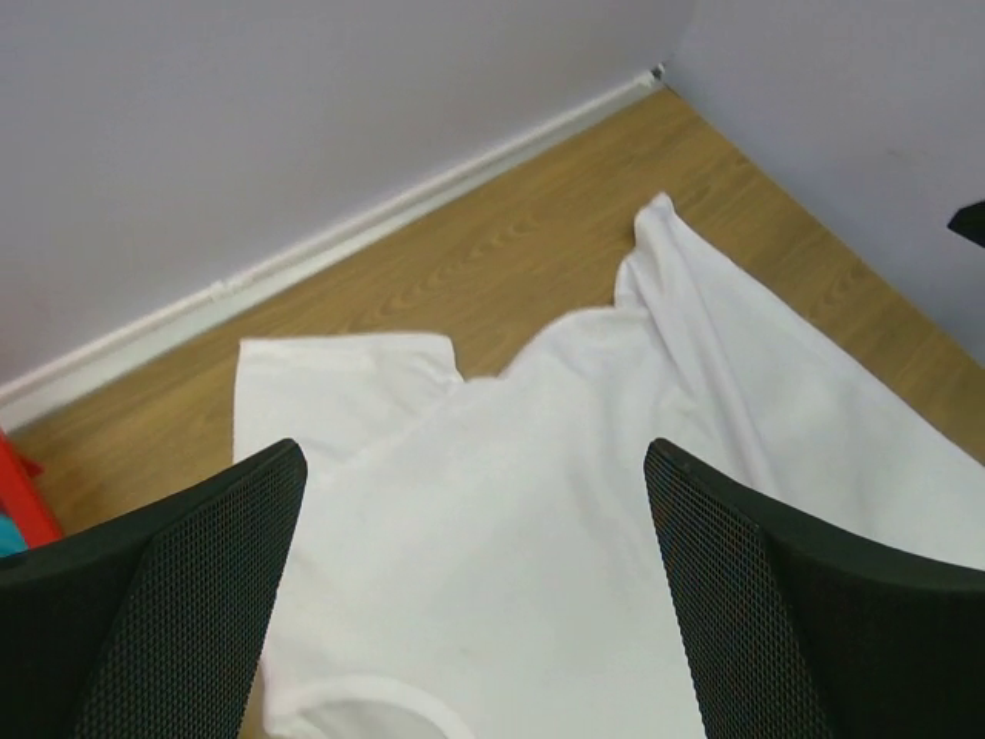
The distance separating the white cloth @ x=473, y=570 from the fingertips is 30 cm.
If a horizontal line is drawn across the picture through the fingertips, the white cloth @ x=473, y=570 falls below it.
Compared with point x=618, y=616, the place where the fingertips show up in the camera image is higher.
